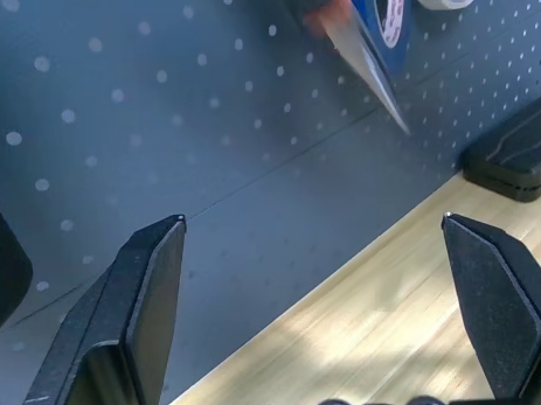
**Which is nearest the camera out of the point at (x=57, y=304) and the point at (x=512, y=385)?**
the point at (x=512, y=385)

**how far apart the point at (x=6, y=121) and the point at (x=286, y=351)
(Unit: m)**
0.241 m

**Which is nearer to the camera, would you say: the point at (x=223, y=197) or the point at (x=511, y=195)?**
the point at (x=223, y=197)

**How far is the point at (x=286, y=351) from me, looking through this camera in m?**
0.344 m

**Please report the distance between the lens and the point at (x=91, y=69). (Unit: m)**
0.206 m

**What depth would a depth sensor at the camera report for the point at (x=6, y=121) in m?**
0.193 m

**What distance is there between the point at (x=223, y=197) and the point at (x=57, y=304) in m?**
0.105 m

